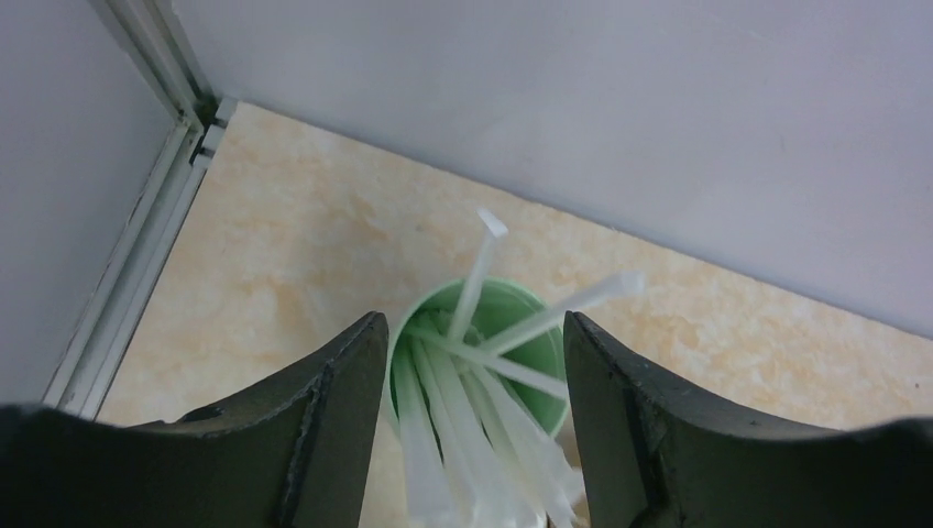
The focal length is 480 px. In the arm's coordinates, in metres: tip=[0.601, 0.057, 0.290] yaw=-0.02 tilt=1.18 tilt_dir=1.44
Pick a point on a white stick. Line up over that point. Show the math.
White stick: pixel (619, 285)
Spot straight below the gripper: (409, 367)
Offset right in the image ≈ 0.093 m
Offset up in the image ≈ 0.036 m
Image right, in the arm's axes = (cos(yaw), sin(yaw)) = (cos(-0.02), sin(-0.02)) = (1.000, -0.020)
Image up, in the arm's axes = (-sin(yaw), cos(yaw)) = (0.020, 1.000)
Move = offset right × image right + offset up × image up = 0.093 × (1.000, -0.020) + 0.036 × (0.020, 1.000) = (0.094, 0.034) m
Goal = tip + move = (0.601, 0.057) + (0.094, 0.034) = (0.695, 0.091) m
Length of the move = √(0.094² + 0.034²) = 0.100 m
Lined up already (within 0.02 m)? 0.100 ≥ 0.02, so no
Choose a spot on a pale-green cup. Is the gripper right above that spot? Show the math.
Pale-green cup: pixel (509, 303)
Spot straight below the gripper: (409, 367)
Offset right in the image ≈ 0.058 m
Offset up in the image ≈ 0.039 m
Image right, in the arm's axes = (cos(yaw), sin(yaw)) = (cos(-0.02), sin(-0.02)) = (1.000, -0.020)
Image up, in the arm's axes = (-sin(yaw), cos(yaw)) = (0.020, 1.000)
Move = offset right × image right + offset up × image up = 0.058 × (1.000, -0.020) + 0.039 × (0.020, 1.000) = (0.059, 0.038) m
Goal = tip + move = (0.601, 0.057) + (0.059, 0.038) = (0.660, 0.095) m
Length of the move = √(0.059² + 0.038²) = 0.070 m
Lined up (within 0.02 m)? 0.070 ≥ 0.02, so no
